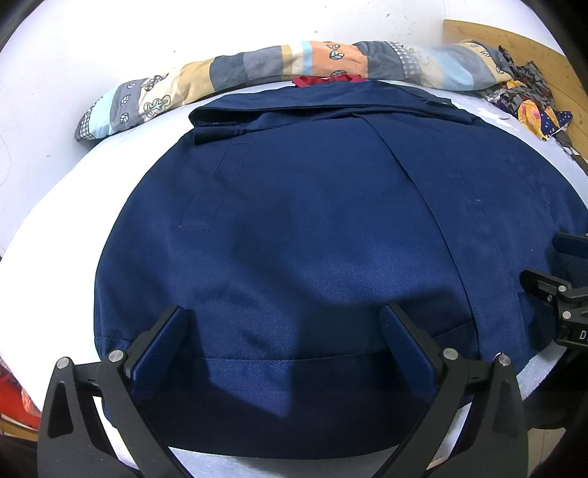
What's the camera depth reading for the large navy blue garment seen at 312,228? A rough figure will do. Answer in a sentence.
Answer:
I'd estimate 14 cm.
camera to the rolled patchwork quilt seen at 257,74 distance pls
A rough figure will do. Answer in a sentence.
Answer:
I'd estimate 53 cm.
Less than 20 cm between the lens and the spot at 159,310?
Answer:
Yes
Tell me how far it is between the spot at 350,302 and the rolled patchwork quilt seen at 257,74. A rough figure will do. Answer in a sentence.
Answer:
I get 68 cm.
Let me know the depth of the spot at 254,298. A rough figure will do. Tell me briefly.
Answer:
Estimated at 11 cm.
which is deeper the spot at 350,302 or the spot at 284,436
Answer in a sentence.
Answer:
The spot at 350,302 is deeper.
